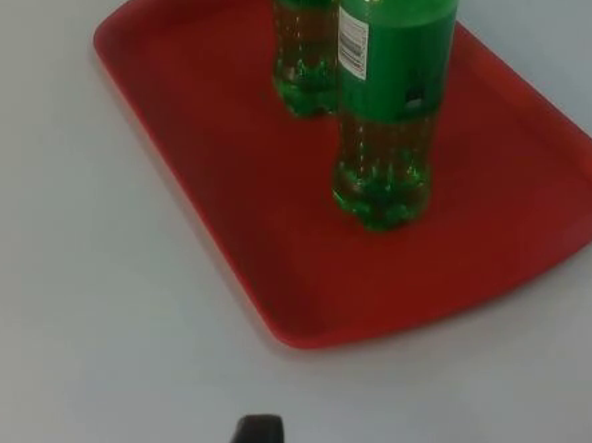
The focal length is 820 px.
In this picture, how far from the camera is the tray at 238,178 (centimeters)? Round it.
Estimated at 55 centimeters.

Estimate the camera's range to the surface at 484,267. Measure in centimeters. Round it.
About 49 centimeters from the camera.

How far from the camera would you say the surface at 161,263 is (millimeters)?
Roughly 503 millimeters from the viewpoint.

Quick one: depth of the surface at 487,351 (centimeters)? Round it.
That's 46 centimeters.

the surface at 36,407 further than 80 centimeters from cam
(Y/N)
N

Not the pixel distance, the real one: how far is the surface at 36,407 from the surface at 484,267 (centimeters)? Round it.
Best guess: 27 centimeters.

